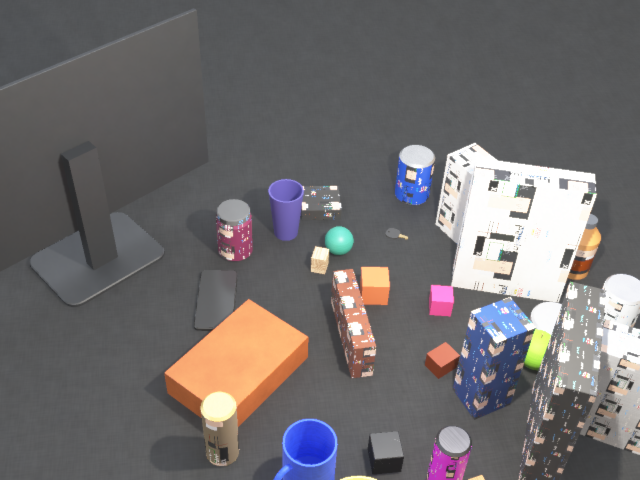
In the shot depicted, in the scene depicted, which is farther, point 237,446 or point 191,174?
point 191,174

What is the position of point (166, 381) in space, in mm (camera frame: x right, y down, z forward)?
(-256, 236, 1394)

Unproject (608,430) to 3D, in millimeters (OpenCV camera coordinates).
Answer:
(467, 308, 1354)

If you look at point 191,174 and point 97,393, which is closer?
point 97,393

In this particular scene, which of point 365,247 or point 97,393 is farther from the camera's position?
point 365,247

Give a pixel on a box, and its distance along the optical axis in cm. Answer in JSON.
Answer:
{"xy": [353, 324], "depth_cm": 143.3}

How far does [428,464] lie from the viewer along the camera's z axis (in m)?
1.340

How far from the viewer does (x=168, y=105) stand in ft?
5.069

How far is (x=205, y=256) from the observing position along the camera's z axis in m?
1.653

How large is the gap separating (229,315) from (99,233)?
288 millimetres

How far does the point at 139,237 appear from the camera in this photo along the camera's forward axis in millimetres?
1671

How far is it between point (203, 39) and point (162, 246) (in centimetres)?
77.8

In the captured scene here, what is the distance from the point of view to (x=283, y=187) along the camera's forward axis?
1.662 meters

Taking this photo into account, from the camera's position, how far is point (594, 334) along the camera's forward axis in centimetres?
119.3

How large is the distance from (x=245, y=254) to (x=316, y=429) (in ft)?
1.517

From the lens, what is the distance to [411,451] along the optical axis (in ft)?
4.447

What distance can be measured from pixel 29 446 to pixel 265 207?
0.678m

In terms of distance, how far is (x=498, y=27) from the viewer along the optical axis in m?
2.317
